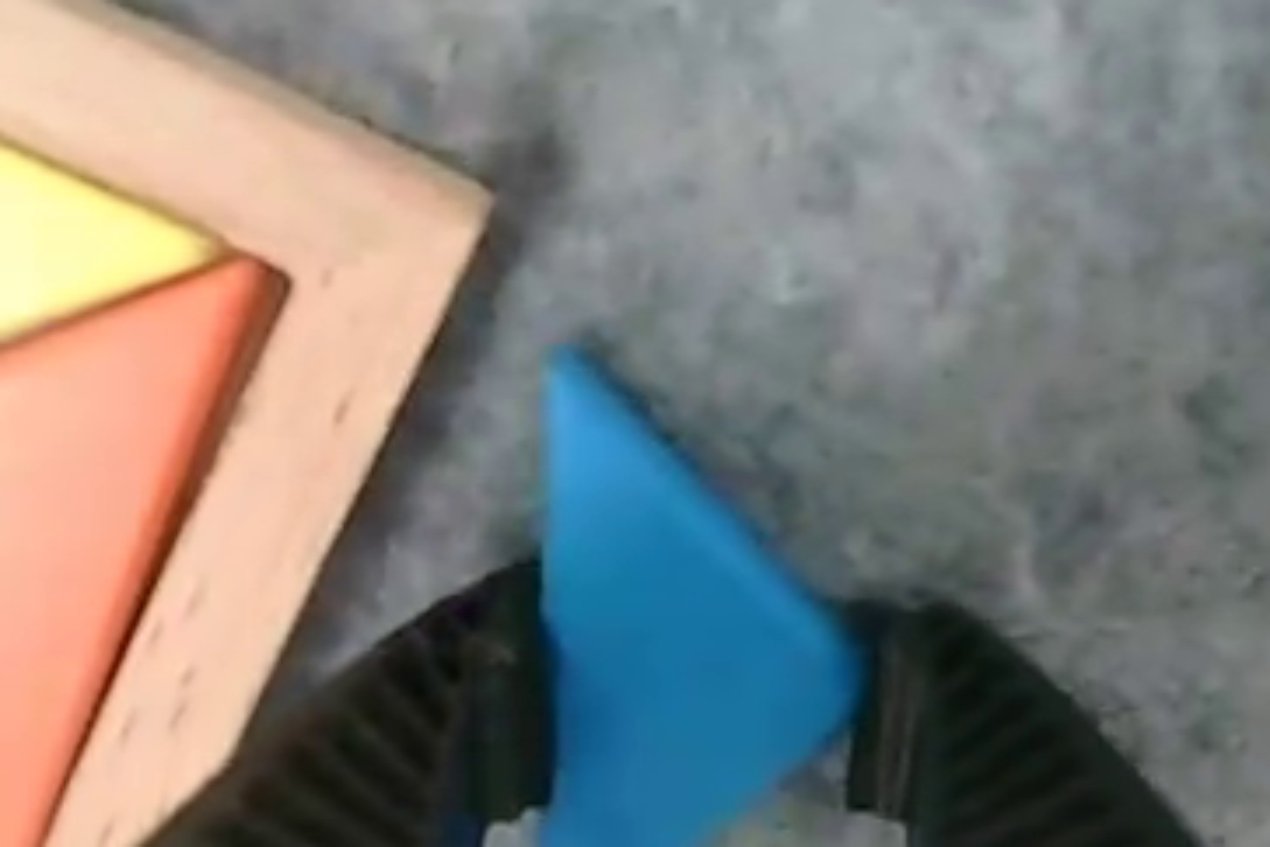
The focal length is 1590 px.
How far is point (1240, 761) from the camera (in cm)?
12.8
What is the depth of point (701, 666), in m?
0.115
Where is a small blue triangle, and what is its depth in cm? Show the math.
Location: (655, 652)
Opposite edges: (549, 652), (857, 654)
Apparent size = sqrt((857 - 549)^2 + (654 - 652)^2) = 308 px
Physical size: about 2.3 cm
Depth = focal length * physical size / apparent size = 1590 * 2.3 / 308 = 11.9 cm
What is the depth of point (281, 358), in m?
0.105
